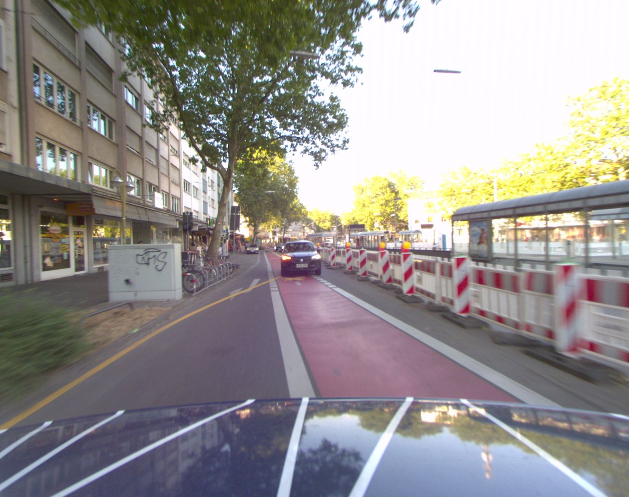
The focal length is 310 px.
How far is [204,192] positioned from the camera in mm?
39113

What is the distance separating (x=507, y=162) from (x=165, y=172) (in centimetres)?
5508

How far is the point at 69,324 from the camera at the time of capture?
154 inches

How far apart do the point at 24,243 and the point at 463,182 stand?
61.5 metres

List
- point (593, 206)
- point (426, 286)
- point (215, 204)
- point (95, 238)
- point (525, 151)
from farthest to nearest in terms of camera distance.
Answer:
point (525, 151)
point (215, 204)
point (95, 238)
point (593, 206)
point (426, 286)

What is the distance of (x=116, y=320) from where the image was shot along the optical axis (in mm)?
6307

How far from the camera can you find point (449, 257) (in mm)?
16693

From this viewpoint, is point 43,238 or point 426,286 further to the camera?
point 43,238

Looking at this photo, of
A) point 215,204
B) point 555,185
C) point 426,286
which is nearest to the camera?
point 426,286

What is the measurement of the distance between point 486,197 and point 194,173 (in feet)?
160

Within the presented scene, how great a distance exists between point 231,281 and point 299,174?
44.2m

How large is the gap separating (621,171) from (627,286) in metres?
36.5

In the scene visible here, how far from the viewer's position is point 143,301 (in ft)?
25.7

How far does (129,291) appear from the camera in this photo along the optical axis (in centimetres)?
779

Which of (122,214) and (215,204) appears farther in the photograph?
(215,204)

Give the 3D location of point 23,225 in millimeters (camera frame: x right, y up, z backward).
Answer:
(-10287, 818, -10581)

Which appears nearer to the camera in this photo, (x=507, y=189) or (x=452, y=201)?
(x=507, y=189)

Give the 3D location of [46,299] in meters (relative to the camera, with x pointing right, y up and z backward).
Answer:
(-7.81, -1.47, -8.75)

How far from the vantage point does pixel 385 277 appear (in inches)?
383

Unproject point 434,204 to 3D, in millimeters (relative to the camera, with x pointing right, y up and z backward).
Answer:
(25142, 9343, -65635)

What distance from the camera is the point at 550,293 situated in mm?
3972

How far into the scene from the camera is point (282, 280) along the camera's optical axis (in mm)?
13544

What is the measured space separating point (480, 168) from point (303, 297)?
62444 millimetres
